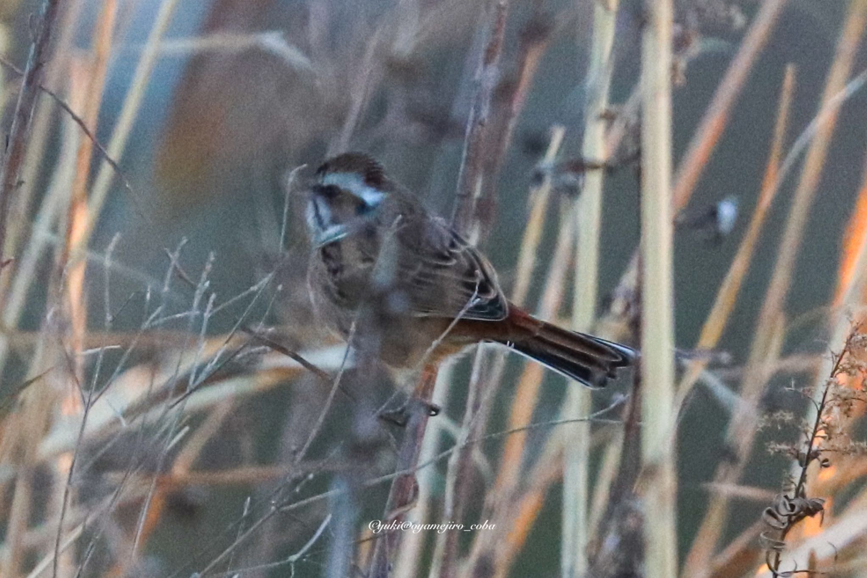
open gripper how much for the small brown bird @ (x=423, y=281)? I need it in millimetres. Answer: 65 millimetres
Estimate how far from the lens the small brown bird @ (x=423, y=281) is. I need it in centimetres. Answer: 59.3 centimetres
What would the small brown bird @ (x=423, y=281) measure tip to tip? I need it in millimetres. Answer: 155 millimetres
